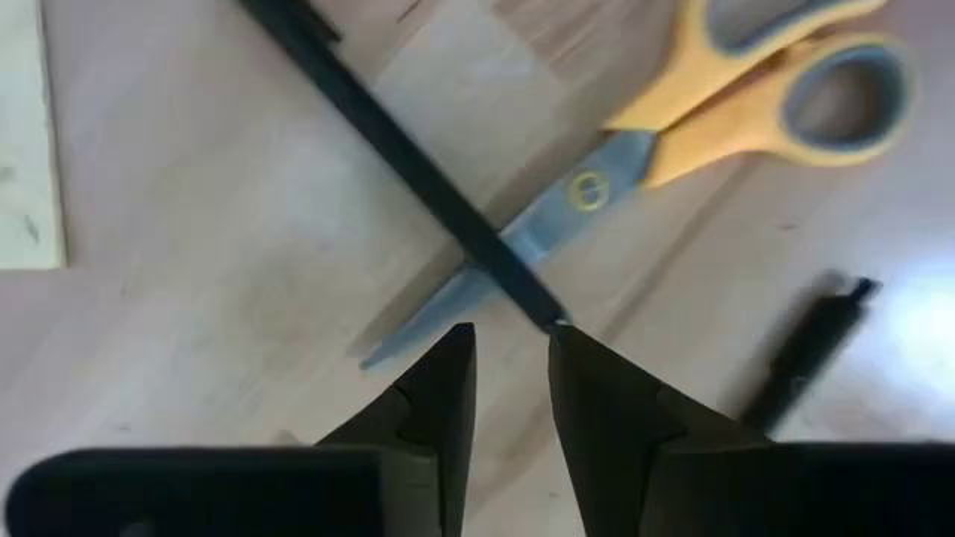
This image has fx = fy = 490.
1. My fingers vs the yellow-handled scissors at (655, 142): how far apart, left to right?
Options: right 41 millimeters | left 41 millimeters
right 41 millimeters
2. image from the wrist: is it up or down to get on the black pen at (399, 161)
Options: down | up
up
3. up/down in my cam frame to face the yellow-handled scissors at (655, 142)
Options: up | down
up
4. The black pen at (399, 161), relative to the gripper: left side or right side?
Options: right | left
left
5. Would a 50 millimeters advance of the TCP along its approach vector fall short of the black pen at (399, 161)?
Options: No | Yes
No
